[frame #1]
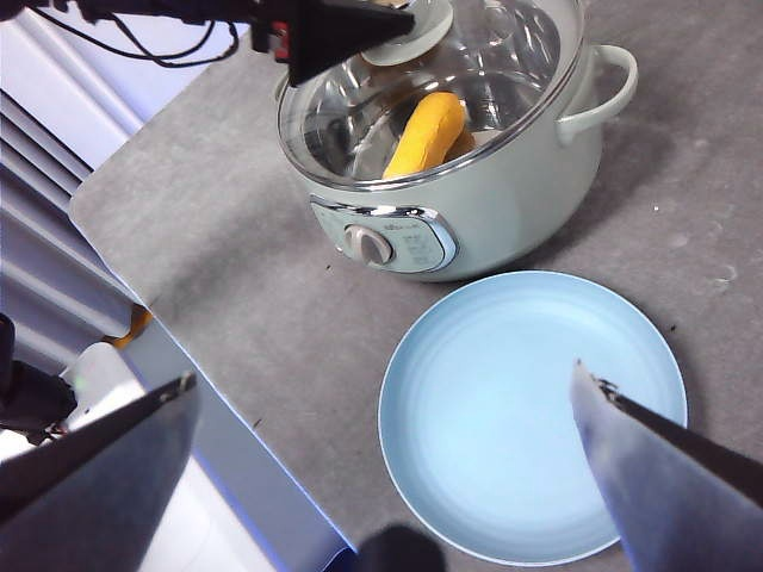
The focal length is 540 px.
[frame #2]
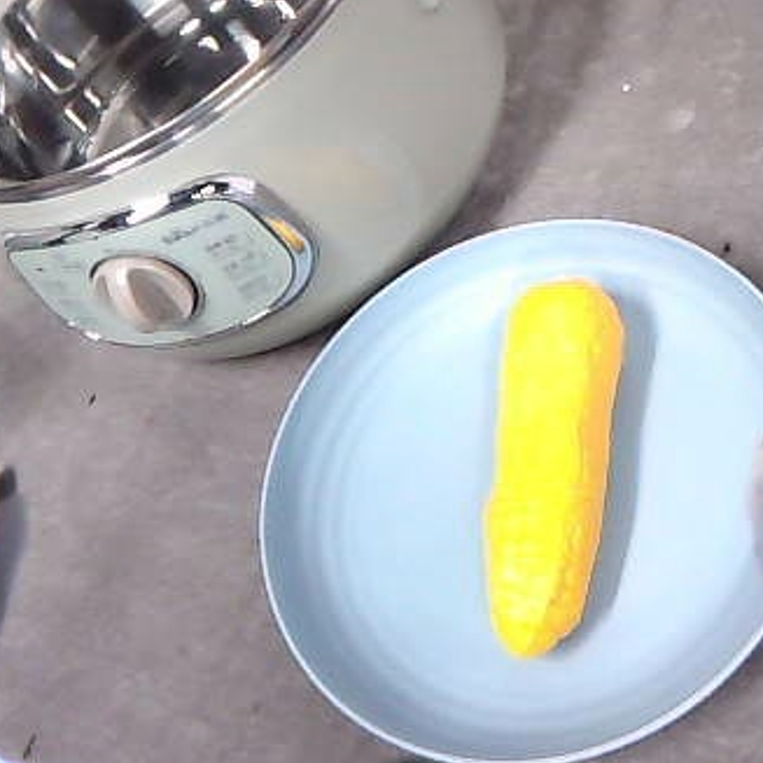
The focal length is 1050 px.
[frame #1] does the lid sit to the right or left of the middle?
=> Right
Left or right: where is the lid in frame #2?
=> Left
